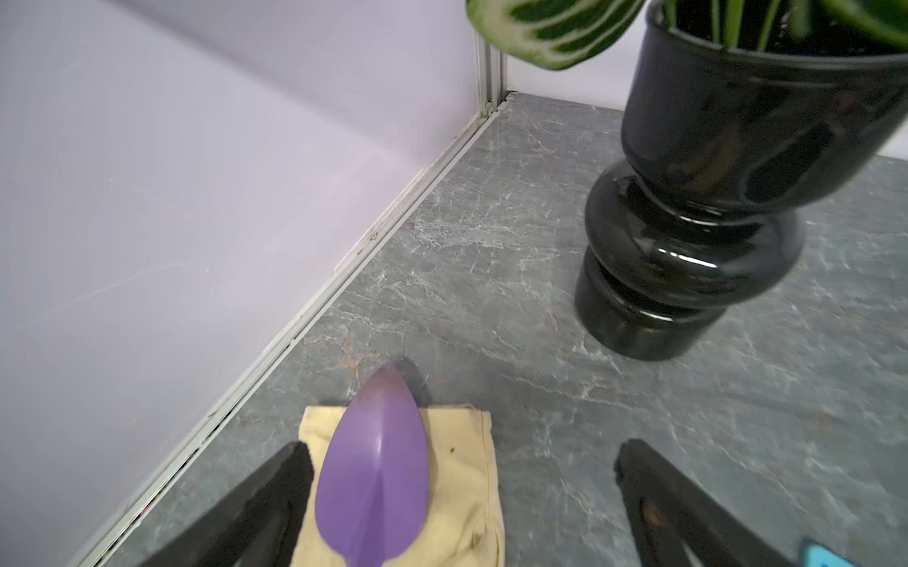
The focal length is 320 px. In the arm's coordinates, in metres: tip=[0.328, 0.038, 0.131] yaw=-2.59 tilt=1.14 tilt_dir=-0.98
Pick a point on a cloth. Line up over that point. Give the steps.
Cloth: at (461, 536)
Where the gripper would land: (473, 500)
Error right in the image ≈ -0.007 m
Error up in the image ≈ -0.016 m
Image right, in the arm's axes = (cos(yaw), sin(yaw)) = (cos(-2.59), sin(-2.59)) = (-0.852, -0.524)
Image up, in the arm's axes = (-sin(yaw), cos(yaw)) = (0.524, -0.852)
Move = error right × image right + error up × image up = -0.007 × (-0.852, -0.524) + (-0.016) × (0.524, -0.852) = (-0.002, 0.017) m
New position = tip + move = (0.328, 0.038) + (-0.002, 0.017) = (0.326, 0.055) m
Distance to move = √((-0.002)² + 0.017²) = 0.017 m
Already lined up (within 0.02 m)? 0.017 < 0.02, so yes
